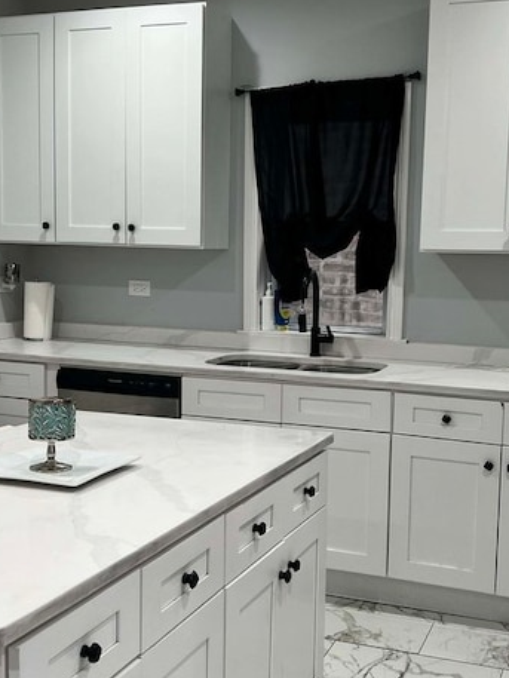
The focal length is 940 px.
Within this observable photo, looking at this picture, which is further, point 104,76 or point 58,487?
point 104,76

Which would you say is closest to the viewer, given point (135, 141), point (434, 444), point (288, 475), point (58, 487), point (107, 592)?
point (107, 592)

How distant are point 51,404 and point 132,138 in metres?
2.53

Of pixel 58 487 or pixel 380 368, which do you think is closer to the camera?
pixel 58 487

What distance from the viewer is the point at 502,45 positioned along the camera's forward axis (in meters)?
3.76

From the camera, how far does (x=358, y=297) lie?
447cm

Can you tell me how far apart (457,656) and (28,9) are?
375cm

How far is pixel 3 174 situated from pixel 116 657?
136 inches

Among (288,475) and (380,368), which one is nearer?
(288,475)

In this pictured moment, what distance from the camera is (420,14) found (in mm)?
4189

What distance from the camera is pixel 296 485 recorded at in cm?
249

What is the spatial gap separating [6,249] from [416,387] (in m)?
2.36

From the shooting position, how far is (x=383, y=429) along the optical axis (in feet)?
12.3

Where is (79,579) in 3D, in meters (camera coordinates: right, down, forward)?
(-0.28, 0.38, 1.50)

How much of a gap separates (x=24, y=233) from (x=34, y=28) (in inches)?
38.6

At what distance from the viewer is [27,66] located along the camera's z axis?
14.9 ft

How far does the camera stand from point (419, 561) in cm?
377

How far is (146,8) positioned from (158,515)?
3.07 meters

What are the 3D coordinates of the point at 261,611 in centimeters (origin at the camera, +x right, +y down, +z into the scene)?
(2, 67, 231)

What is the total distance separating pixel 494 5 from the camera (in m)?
3.75

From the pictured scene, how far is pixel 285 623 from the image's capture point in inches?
97.3

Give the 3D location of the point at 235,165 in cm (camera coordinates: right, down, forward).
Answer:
(-9, -85, 457)

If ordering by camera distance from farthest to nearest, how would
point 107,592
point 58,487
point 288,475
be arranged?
point 288,475 > point 58,487 > point 107,592
